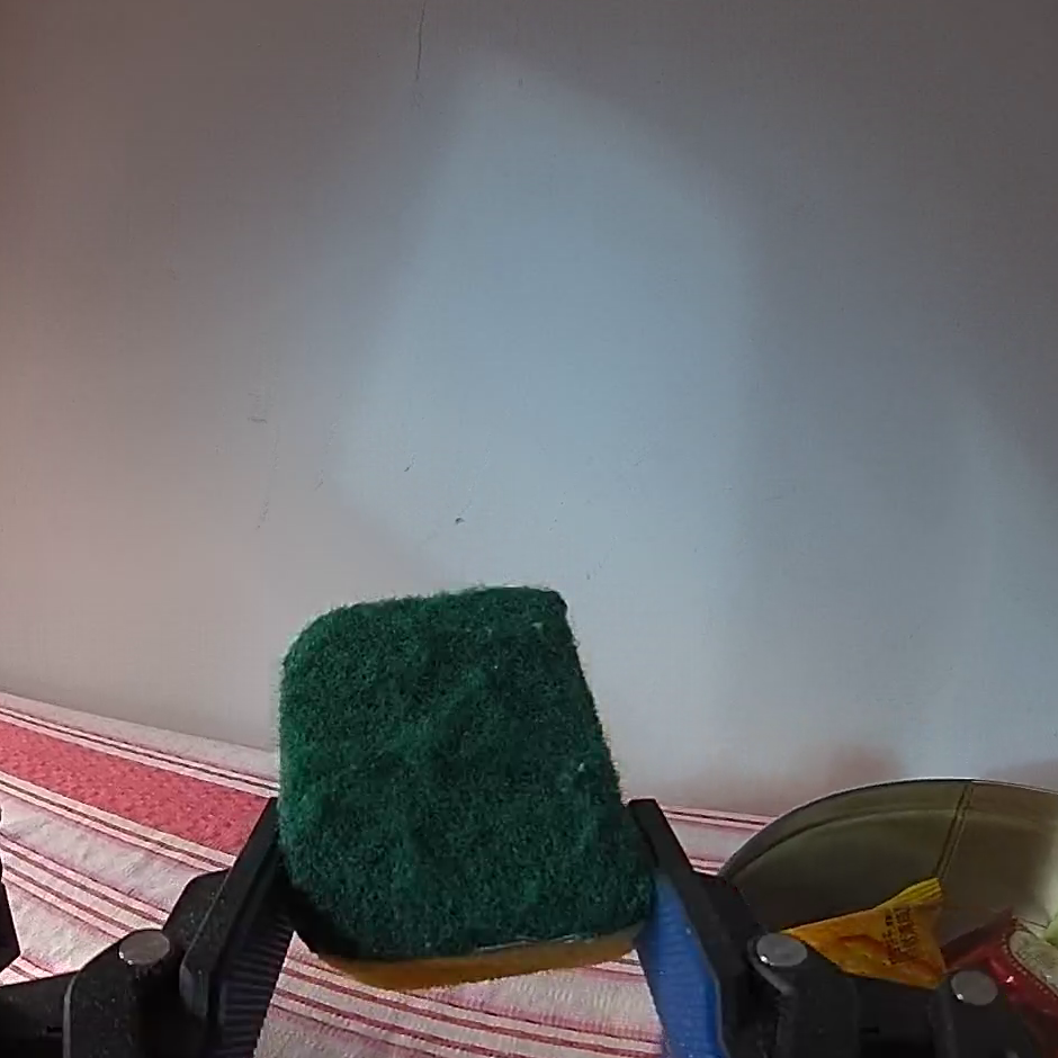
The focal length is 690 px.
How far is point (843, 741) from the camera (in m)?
0.304
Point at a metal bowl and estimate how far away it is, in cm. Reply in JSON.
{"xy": [1002, 846], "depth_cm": 20.6}
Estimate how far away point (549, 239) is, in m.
0.280
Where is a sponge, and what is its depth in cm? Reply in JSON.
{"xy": [458, 832], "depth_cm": 8.7}
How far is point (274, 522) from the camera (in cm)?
36.0
